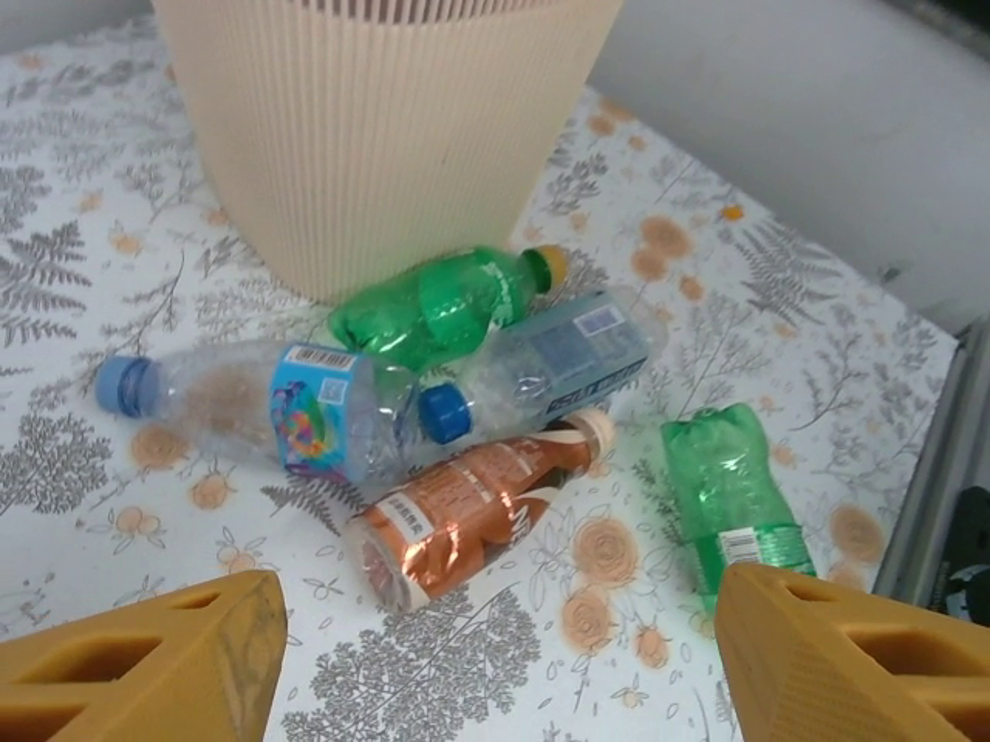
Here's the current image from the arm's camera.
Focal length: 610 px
1. Suppose a robot labels objects in order along a horizontal pass, and the green bottle at (737, 518) gets an earlier label than the blue cap at (444, 413). Did it start at the left or right?
Right.
2. If the blue cap at (444, 413) stays put and the green bottle at (737, 518) is nudged so they touch, which way is the green bottle at (737, 518) nudged, right or left, as the camera sees it?
Left.
